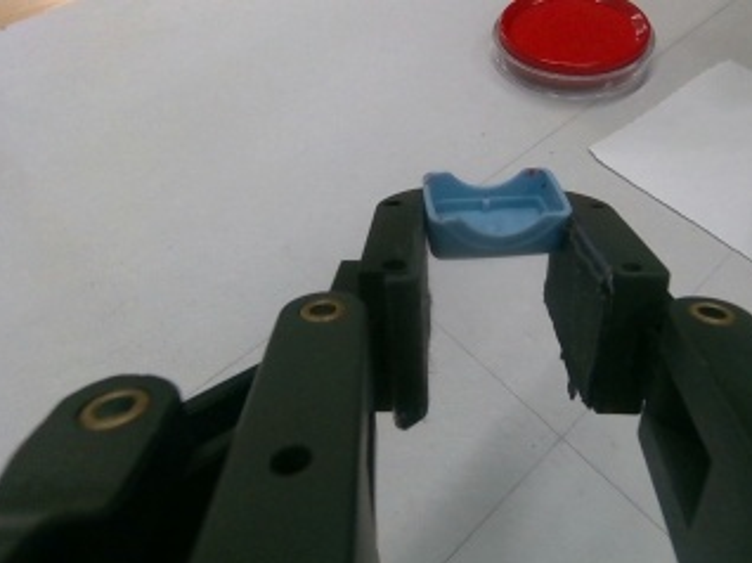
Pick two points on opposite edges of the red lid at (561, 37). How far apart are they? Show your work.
True size ≈ 7.3 cm
Edge pixels: (500, 37), (649, 37)
Size in pixels = 649 - 500 = 149 px
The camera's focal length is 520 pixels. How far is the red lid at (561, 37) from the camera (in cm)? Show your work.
Depth = focal length * true size / size in pixels = 520 * 7.3 / 149 = 25.5 cm
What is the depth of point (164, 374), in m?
0.169
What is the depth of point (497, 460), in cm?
15.0
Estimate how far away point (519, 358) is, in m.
0.169
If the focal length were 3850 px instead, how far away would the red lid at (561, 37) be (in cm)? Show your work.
Depth = focal length * true size / size in pixels = 3850 * 7.3 / 149 = 188.6 cm
